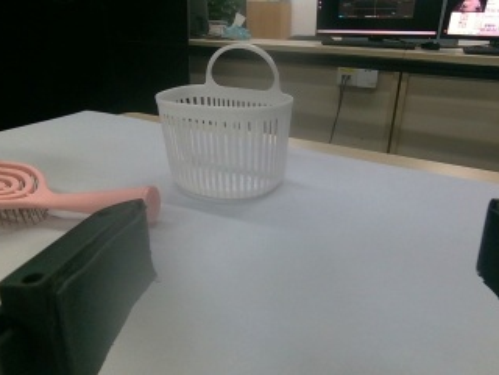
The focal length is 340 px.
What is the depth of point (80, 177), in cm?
38.1
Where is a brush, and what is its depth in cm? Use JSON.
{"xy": [24, 191], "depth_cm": 28.9}
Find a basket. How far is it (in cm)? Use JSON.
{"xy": [223, 141], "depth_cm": 30.6}
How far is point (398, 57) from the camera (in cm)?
132.4
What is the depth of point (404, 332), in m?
0.199
